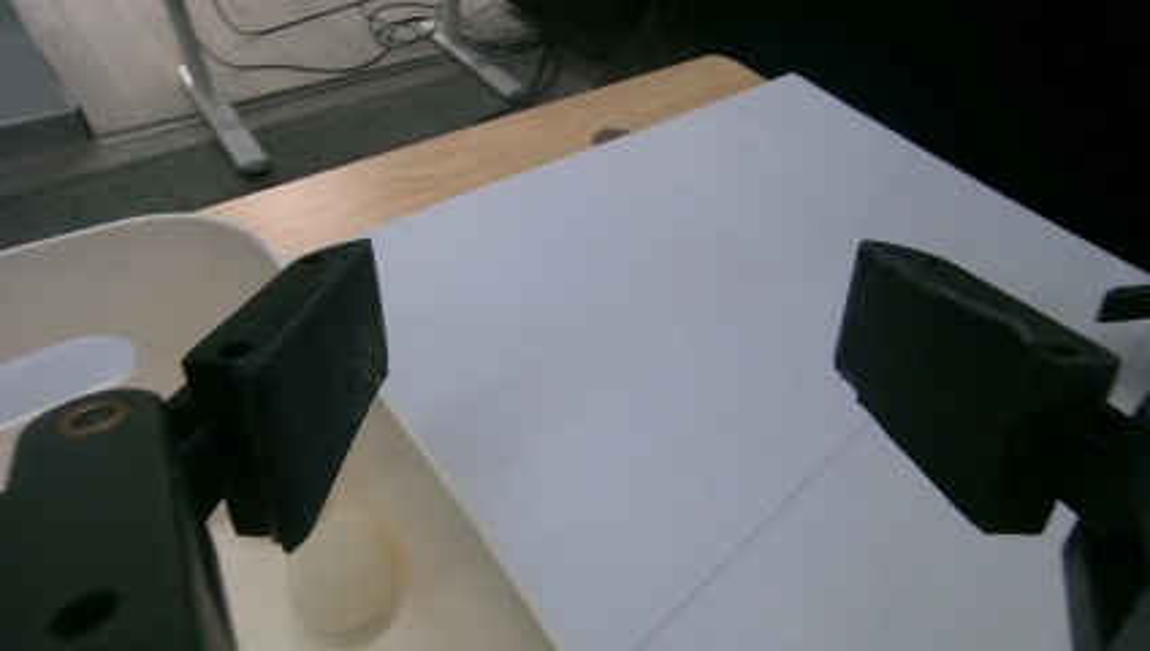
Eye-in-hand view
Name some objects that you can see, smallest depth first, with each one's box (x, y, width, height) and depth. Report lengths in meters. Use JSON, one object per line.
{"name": "white paper sheet", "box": [372, 76, 773, 575], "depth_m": 0.355}
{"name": "white metal table leg", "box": [165, 0, 106, 176], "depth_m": 1.436}
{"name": "white metal table leg", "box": [431, 0, 98, 103], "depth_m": 1.983}
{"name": "black cable", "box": [198, 0, 239, 76], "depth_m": 2.050}
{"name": "black cable", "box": [461, 30, 81, 27], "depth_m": 2.126}

